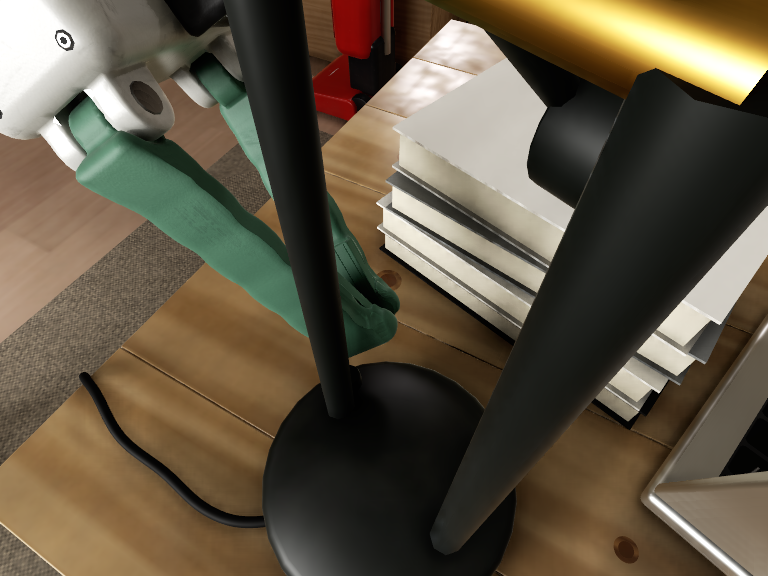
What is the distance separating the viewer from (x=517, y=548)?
0.223 meters

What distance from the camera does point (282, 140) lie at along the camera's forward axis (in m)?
0.090

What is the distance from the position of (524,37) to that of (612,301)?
0.024 m

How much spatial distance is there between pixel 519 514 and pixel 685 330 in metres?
0.117

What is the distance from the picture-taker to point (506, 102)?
274 millimetres

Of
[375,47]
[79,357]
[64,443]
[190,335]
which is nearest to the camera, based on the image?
[64,443]

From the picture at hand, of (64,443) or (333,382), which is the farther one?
(64,443)

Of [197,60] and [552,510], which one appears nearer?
[197,60]

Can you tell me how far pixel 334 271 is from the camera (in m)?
0.130

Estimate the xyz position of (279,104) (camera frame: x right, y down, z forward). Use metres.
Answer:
(-0.019, -0.033, 0.084)

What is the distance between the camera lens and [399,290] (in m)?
0.313

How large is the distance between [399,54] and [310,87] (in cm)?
184.5

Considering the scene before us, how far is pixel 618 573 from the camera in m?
0.217

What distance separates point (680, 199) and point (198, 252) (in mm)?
142

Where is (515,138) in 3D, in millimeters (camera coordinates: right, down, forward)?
(71, -81, 254)

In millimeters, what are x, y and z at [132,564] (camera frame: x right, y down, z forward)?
(-117, 129, 219)

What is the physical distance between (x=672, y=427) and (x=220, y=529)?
0.243 metres

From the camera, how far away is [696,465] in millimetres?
233

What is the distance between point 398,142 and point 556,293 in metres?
0.380

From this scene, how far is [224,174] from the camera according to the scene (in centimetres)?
149.3

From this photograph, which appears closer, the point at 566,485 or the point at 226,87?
the point at 226,87

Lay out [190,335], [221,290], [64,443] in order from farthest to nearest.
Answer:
[221,290], [190,335], [64,443]

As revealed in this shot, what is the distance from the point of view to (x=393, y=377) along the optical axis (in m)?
0.225
